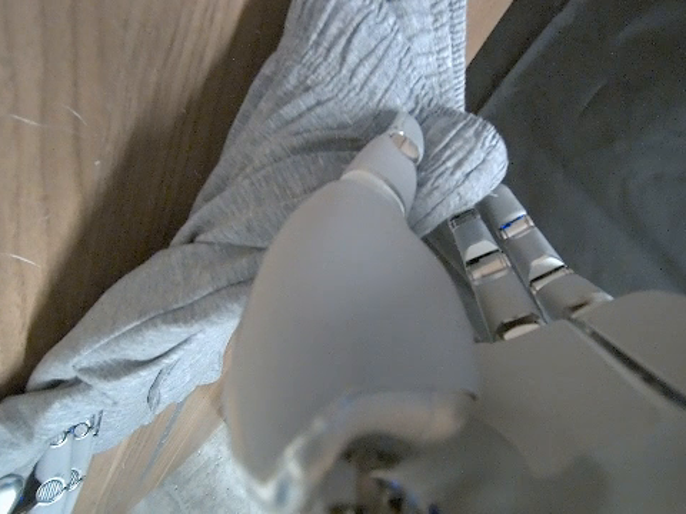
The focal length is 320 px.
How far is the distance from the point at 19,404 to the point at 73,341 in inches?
2.39

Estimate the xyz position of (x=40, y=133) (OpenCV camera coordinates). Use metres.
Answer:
(-0.115, -0.043, 0.135)

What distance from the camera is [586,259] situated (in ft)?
1.32

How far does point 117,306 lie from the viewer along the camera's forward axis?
167 mm

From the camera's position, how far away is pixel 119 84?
14.3 centimetres

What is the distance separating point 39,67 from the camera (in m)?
0.12

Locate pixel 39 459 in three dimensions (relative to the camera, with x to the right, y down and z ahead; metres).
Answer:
(-0.194, 0.120, 0.216)

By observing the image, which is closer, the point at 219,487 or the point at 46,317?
the point at 46,317

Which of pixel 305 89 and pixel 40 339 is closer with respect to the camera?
pixel 305 89

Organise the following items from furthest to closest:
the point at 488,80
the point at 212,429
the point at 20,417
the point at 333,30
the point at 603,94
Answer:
the point at 212,429
the point at 488,80
the point at 603,94
the point at 20,417
the point at 333,30

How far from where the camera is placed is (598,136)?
377mm

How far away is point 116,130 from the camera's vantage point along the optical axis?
155 millimetres

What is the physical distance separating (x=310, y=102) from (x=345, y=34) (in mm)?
28

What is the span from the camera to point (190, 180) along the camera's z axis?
0.679 feet

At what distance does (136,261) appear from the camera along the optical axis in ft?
0.72

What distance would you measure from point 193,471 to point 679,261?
1.11m

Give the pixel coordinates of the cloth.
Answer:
(327, 159)

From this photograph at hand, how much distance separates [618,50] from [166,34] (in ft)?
1.55
